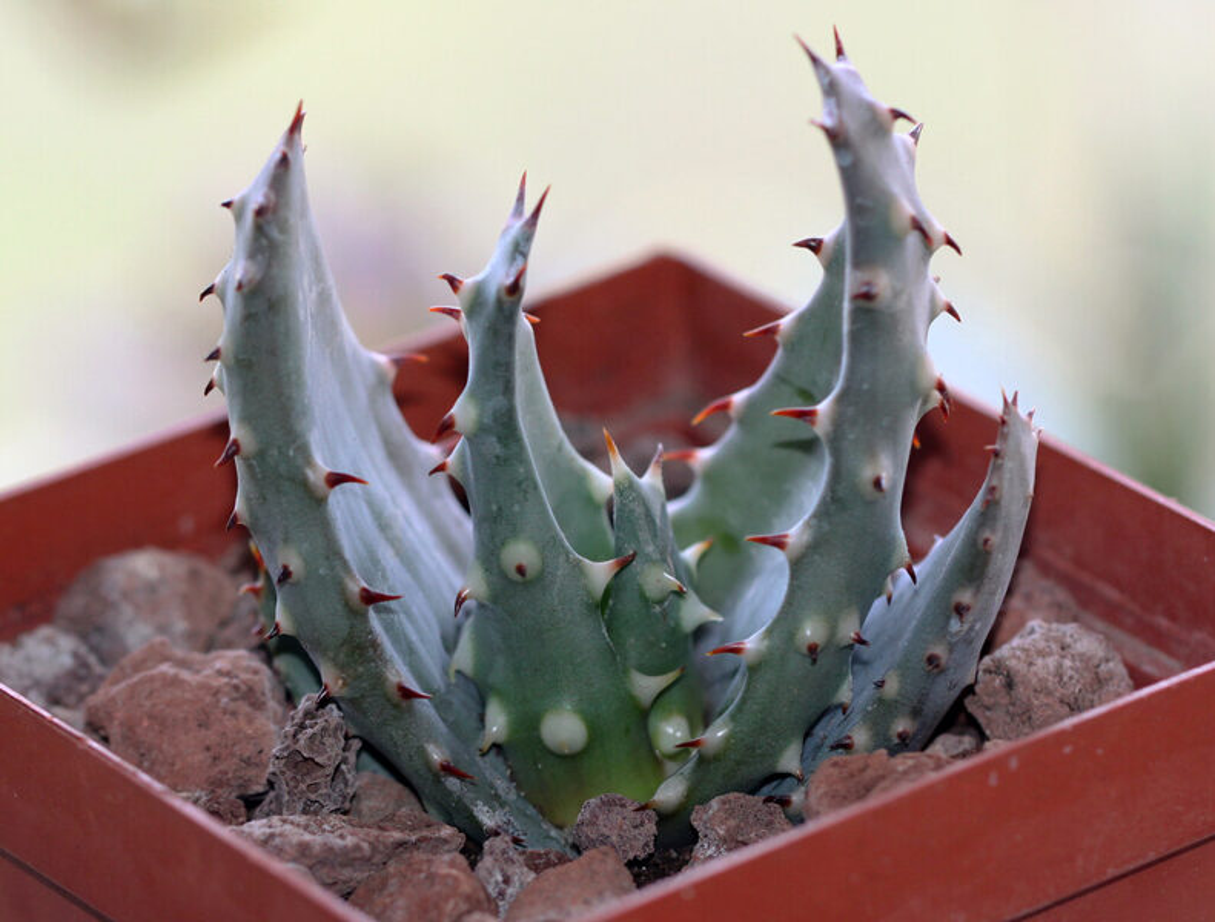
The distance from the camera to the brown rock at (344, 844) comes out to eighteen centimetres.
From the image, the width of the succulent plant at (621, 583) is estimated at six centimetres.
